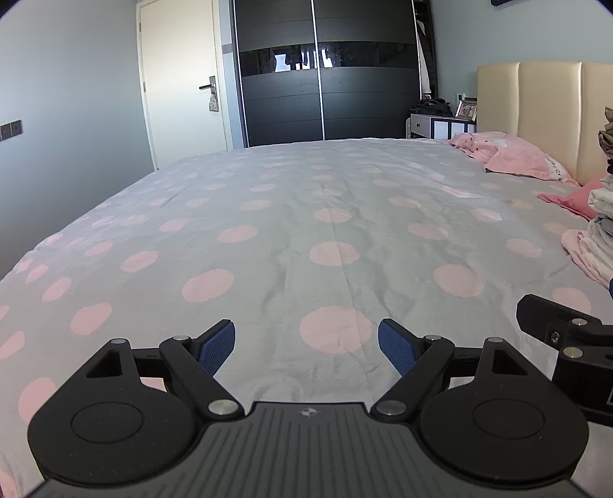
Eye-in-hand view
If I drew a straight line from the spot at 459,102 to the spot at 138,156, how long would it be? Measure in m.

2.76m.

If I drew a straight line from the spot at 209,314 to the spot at 291,106, how long would it be? Measure in m.

2.37m.

If I drew a straight line from the spot at 157,145 to the spot at 180,387, how long would it be? Measure in m.

2.94m.

Estimate the distance from the camera to the spot at 157,145. Measure in m.

2.39m.

Check whether the distance from the camera to the spot at 138,156 exceeds 4m.

No.

Does the camera see the spot at 459,102 from a shorter distance than the spot at 184,130?

Yes.

Of the spot at 291,106 and the spot at 180,387, which is a longer way from the camera?

The spot at 291,106.

